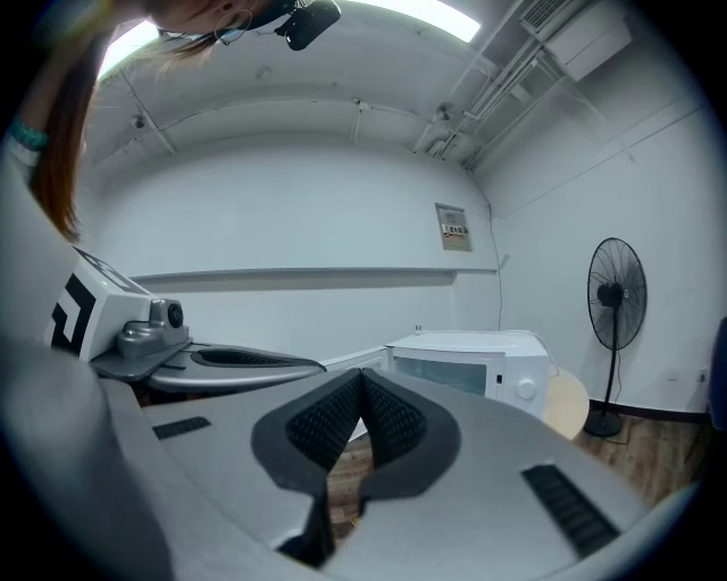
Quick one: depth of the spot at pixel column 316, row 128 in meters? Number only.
1.46

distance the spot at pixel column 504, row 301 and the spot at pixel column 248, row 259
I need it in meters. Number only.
2.69

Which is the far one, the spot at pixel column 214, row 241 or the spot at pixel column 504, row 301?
spot at pixel column 504, row 301

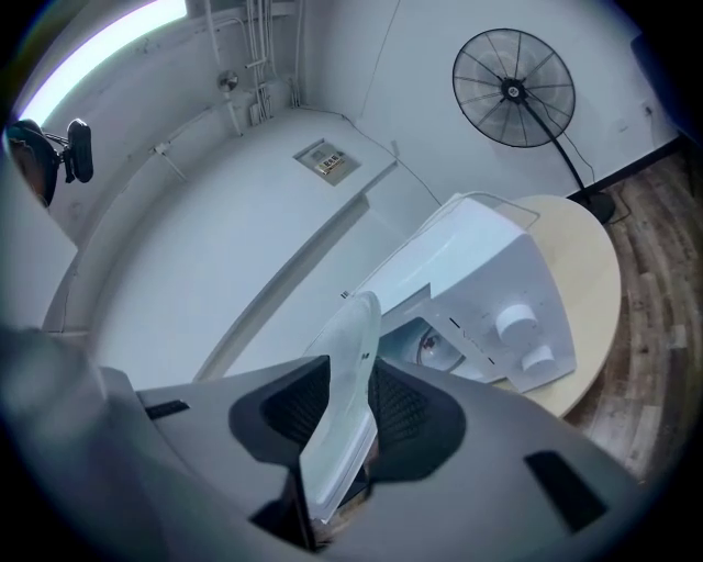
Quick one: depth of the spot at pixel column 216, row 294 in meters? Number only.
1.04

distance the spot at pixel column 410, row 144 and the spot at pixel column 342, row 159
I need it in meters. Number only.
0.74

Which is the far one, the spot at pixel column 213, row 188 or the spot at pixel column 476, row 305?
spot at pixel column 213, row 188

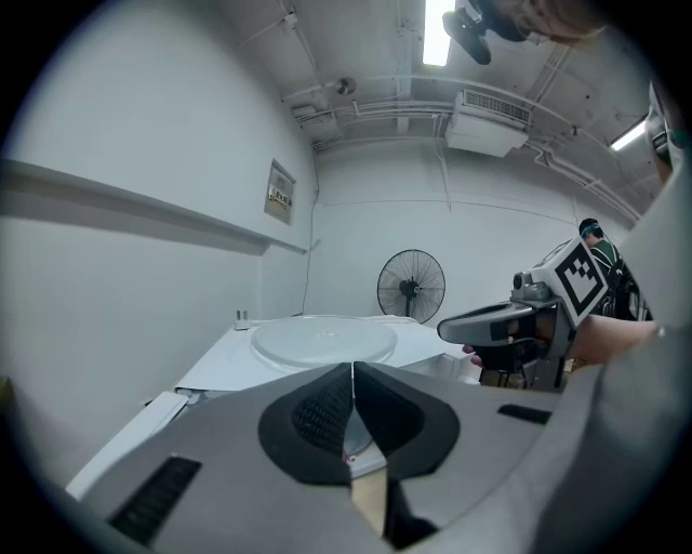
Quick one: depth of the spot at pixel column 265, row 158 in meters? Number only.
1.15

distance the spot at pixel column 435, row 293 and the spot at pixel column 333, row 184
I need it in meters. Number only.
1.91

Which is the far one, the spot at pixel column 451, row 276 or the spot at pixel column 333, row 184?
spot at pixel column 333, row 184

